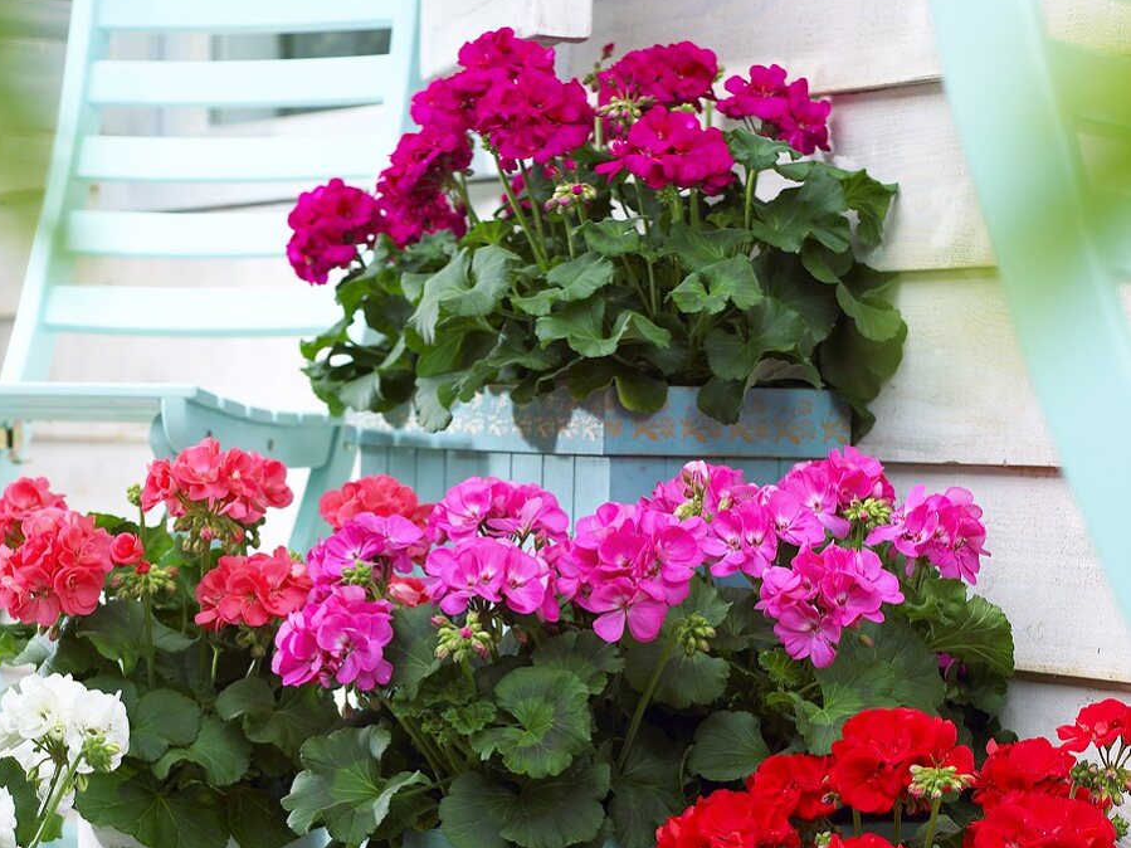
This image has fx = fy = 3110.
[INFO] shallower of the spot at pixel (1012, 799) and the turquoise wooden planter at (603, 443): spot at pixel (1012, 799)
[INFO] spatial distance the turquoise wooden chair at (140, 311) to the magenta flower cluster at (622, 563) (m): 1.0
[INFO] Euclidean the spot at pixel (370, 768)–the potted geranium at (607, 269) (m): 0.5
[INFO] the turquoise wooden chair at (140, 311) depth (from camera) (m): 3.1
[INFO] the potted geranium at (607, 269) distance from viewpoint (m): 2.4
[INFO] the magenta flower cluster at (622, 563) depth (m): 2.2
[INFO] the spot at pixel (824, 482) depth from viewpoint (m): 2.3
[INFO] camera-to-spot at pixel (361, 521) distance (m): 2.3
